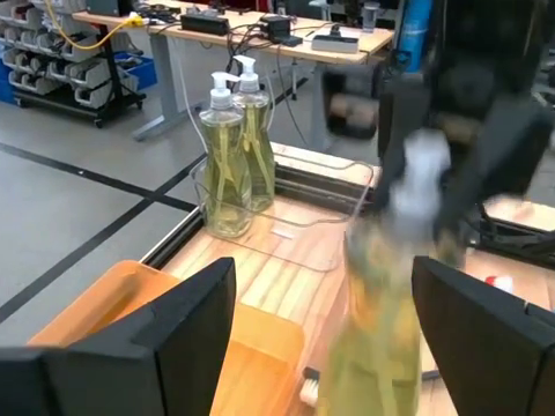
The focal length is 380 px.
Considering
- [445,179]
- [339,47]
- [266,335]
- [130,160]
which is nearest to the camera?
[445,179]

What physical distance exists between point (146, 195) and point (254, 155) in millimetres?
1699

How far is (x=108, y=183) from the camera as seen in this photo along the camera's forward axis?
7.376 ft

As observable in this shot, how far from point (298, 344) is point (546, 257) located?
1.390 ft

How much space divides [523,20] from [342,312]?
388 mm

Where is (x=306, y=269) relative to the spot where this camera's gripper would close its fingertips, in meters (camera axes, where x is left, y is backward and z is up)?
(-0.029, -0.443, -0.071)

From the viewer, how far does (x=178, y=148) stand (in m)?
2.582

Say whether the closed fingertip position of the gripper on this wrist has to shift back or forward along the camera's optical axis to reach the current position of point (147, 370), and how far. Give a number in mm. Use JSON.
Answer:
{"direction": "back", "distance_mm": 53}

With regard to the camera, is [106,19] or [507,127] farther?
[106,19]

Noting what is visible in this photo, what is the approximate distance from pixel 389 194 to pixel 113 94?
10.072 ft

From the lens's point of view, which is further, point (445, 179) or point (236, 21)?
point (236, 21)

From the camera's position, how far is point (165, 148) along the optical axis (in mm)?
2579

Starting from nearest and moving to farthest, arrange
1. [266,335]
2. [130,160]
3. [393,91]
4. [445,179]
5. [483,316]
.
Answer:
[483,316], [445,179], [393,91], [266,335], [130,160]

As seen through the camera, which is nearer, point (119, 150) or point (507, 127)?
point (507, 127)

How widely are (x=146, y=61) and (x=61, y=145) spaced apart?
47.23 inches

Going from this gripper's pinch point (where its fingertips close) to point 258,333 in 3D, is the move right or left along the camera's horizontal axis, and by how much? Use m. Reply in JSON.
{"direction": "left", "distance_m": 0.037}

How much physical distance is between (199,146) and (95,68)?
0.893 meters

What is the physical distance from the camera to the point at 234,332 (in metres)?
0.450

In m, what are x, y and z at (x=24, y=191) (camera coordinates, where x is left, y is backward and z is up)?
(1.432, -2.166, 0.095)

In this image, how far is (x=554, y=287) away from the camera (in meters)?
0.524

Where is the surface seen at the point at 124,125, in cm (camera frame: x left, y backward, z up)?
(114.7, -285.0, 61.9)

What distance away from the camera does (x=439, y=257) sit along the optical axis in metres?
0.173

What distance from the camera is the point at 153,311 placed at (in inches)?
2.85

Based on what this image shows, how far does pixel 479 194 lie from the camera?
17.4 centimetres

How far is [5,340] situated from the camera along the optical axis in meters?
1.406

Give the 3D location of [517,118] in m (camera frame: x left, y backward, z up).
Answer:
(-0.118, -0.178, 0.044)

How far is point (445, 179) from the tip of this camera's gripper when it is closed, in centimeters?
9.3
